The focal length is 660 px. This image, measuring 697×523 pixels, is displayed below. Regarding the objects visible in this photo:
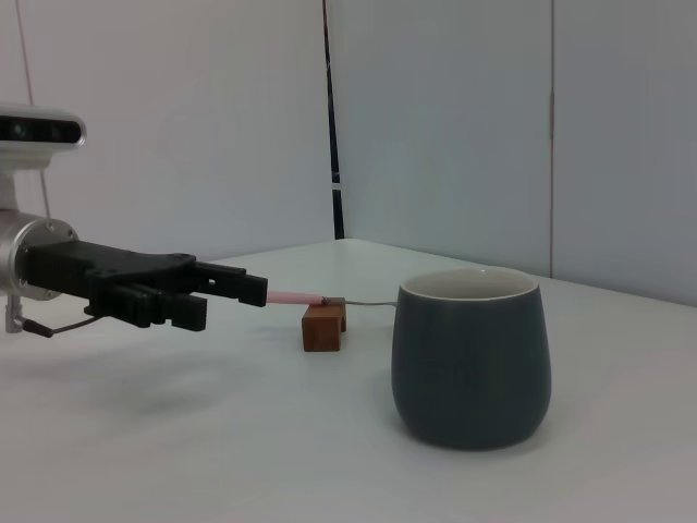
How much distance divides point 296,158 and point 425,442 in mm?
719

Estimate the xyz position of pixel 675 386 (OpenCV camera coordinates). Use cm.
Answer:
(22.1, 8.5, 46.1)

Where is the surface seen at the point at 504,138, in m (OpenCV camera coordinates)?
(0.174, -0.145, 0.775)

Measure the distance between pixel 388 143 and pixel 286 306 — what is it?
0.36m

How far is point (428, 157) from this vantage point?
35.37 inches

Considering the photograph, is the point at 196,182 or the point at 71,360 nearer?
the point at 71,360

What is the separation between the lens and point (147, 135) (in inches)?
35.85

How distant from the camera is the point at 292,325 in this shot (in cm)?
64.9

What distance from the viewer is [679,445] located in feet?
1.25

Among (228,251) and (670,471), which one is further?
(228,251)

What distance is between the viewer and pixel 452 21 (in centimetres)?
80.6

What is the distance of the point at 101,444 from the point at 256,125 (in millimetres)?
665

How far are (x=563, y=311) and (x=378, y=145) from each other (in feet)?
1.46

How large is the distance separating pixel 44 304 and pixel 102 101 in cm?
27.7

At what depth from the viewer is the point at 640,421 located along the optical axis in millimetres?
413

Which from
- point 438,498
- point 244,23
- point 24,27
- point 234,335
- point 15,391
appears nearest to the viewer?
point 438,498

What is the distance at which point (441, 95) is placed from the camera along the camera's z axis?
2.783 ft

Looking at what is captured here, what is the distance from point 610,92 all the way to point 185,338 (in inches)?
18.65

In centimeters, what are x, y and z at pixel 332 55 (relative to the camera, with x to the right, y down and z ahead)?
(-3.6, -32.7, 104.2)

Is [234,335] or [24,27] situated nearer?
[234,335]

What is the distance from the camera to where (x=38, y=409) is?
1.559ft

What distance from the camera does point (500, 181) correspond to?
79.7 centimetres

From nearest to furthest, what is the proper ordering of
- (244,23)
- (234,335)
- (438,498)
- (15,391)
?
(438,498)
(15,391)
(234,335)
(244,23)
